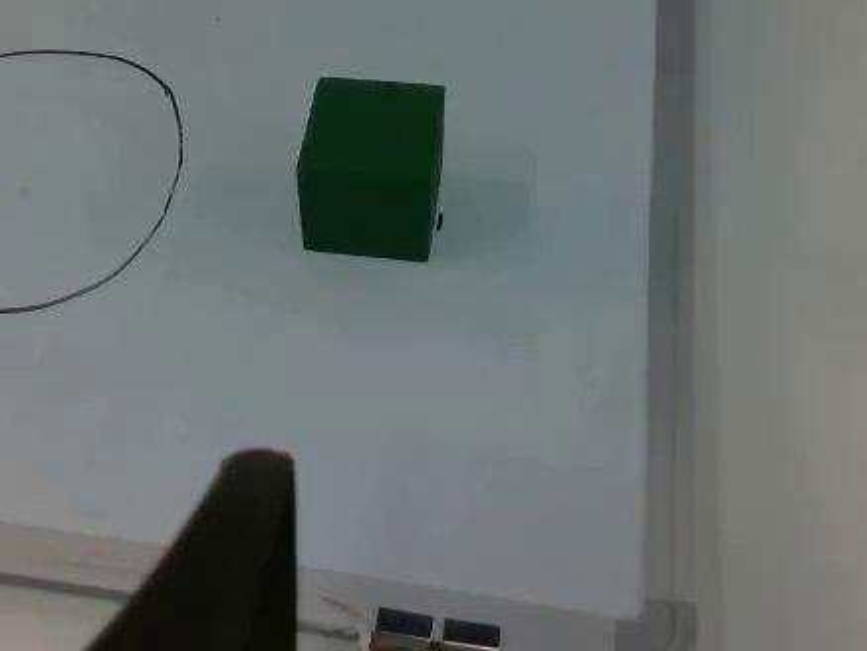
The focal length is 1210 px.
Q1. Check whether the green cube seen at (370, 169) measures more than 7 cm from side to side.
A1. No.

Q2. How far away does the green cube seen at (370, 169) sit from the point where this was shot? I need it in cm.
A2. 42.6 cm.

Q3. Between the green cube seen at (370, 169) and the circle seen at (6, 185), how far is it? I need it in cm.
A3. 16.7 cm.

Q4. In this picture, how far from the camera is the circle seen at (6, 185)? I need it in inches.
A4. 19.8 in.

